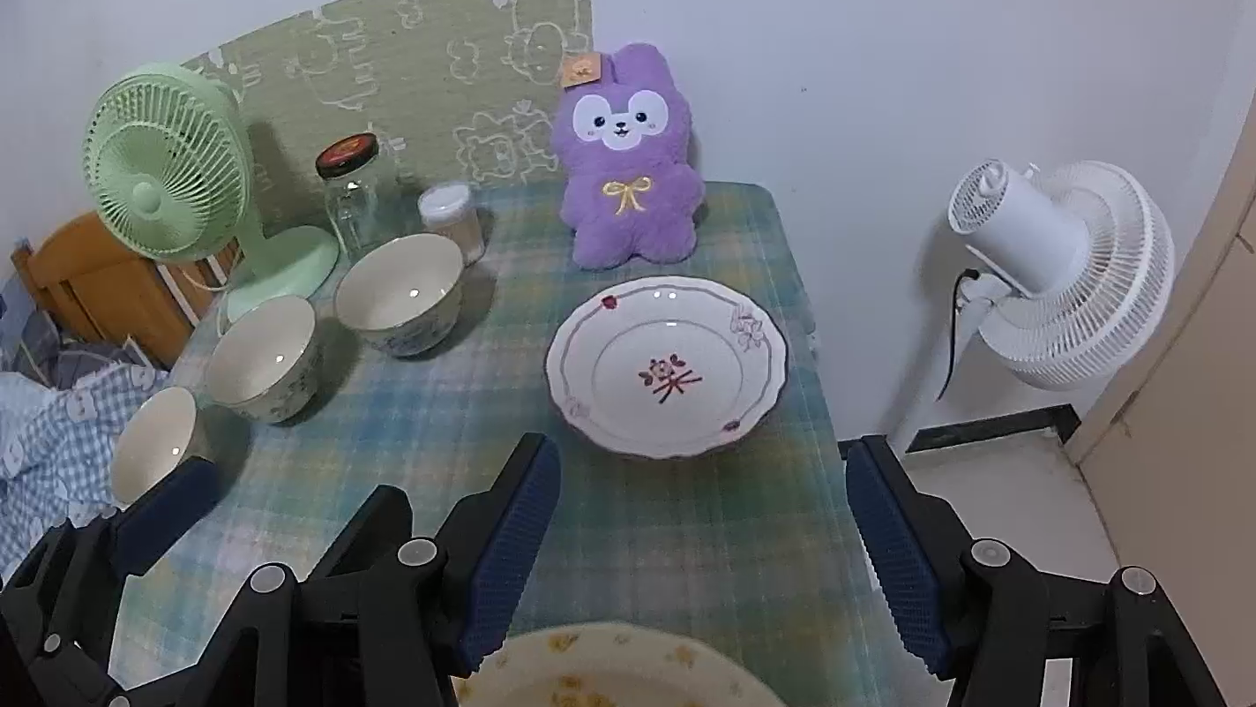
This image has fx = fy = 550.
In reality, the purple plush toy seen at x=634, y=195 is 11.7 cm wide.
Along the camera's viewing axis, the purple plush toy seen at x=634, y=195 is 48.5 cm out.
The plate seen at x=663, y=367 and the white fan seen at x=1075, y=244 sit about 46.1 cm from each other.
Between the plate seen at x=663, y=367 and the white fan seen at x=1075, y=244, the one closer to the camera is the plate.
